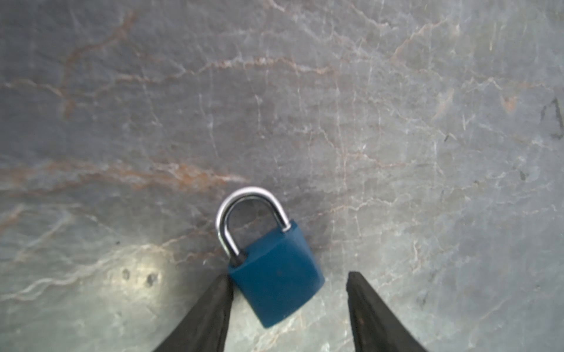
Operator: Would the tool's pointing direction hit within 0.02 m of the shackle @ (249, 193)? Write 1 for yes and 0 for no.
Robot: 0
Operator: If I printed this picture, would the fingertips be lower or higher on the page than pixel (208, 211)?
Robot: lower
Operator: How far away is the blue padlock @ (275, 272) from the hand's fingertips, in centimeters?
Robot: 1.0 cm
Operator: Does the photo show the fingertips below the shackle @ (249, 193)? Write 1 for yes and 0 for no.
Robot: 1
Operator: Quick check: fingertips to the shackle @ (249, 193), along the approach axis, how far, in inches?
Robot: 0.9 in
